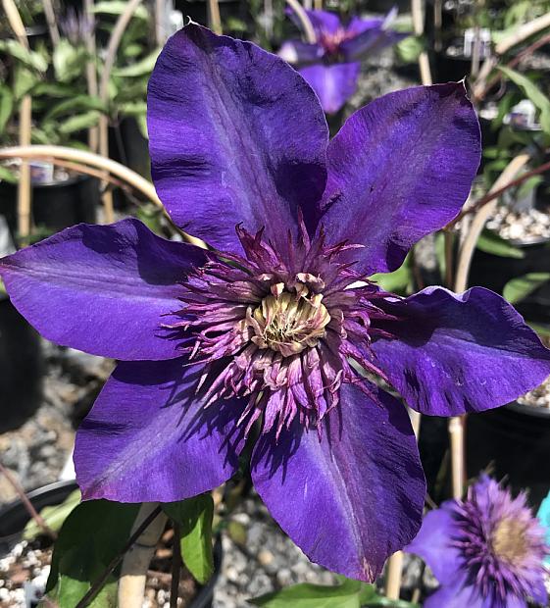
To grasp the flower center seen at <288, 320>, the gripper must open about 0.023 m.
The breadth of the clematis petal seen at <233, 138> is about 0.053 m.
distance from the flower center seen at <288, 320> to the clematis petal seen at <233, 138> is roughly 0.058 m
